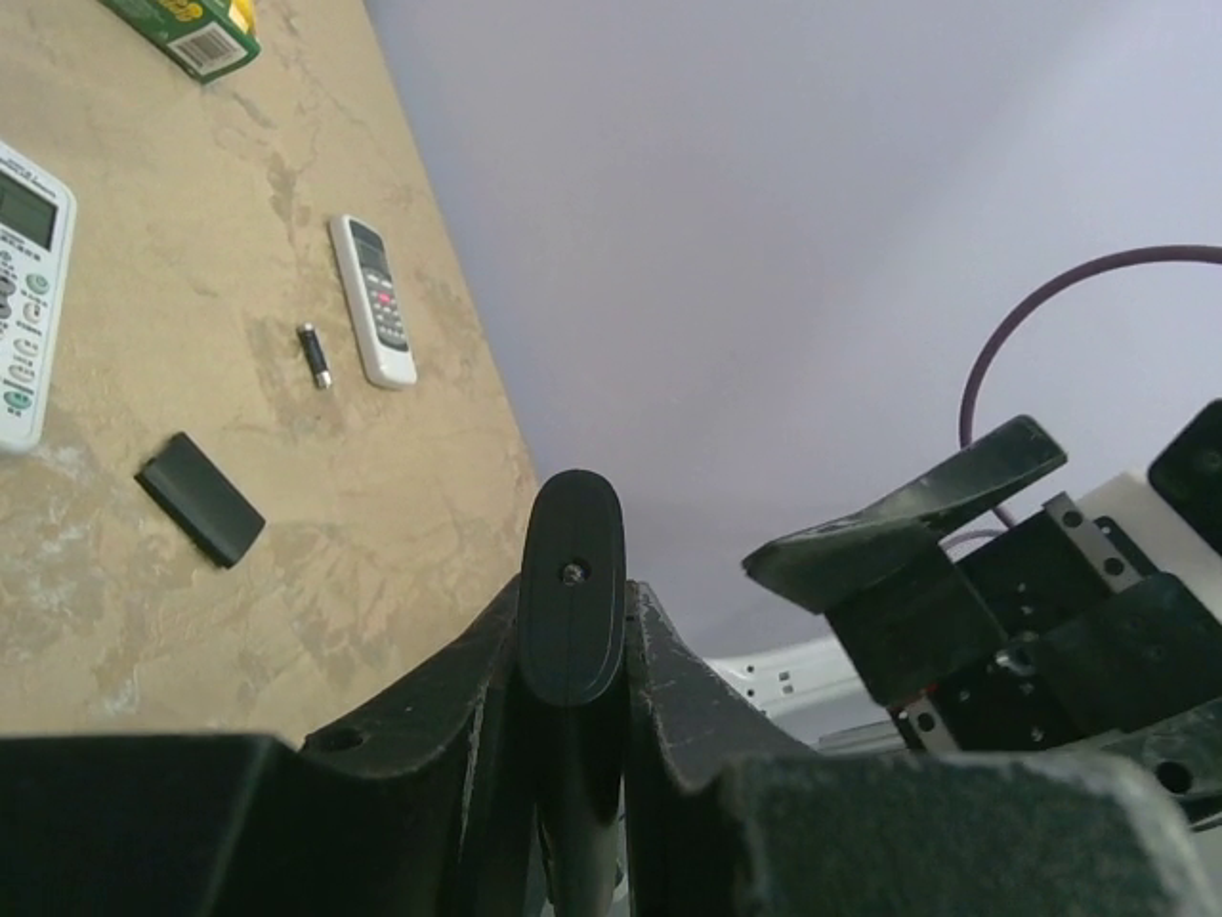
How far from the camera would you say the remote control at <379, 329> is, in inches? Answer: The depth is 21.9 inches.
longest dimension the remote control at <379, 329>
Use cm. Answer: That's around 13.4 centimeters.
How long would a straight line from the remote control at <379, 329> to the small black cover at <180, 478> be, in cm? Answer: Around 23.4 centimeters, point to point.
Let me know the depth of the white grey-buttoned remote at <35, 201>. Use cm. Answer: Approximately 30.0 centimeters.
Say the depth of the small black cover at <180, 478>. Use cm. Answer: Approximately 35.1 centimeters.
